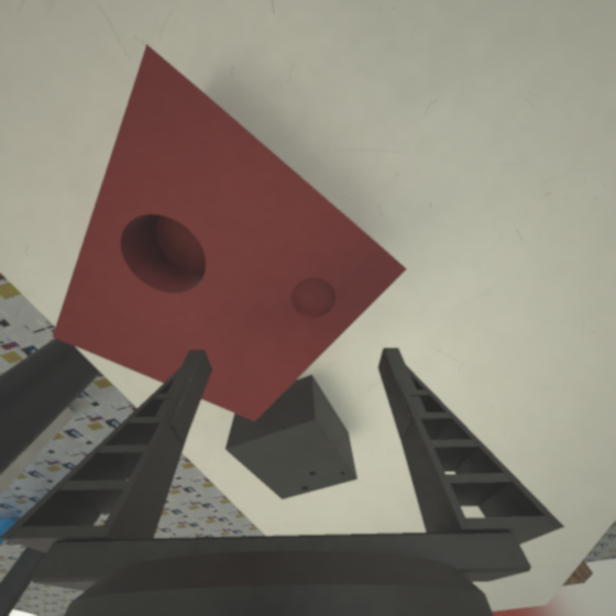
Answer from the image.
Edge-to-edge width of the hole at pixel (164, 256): 3.7 cm
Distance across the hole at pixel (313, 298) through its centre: 2.3 cm
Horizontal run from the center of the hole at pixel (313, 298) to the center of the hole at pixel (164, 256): 7.2 cm
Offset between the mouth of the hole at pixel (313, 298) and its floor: 0.4 cm
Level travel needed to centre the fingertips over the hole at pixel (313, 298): 1.6 cm
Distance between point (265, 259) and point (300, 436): 14.6 cm
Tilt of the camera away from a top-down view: 30°
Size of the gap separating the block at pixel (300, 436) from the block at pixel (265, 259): 2.5 cm
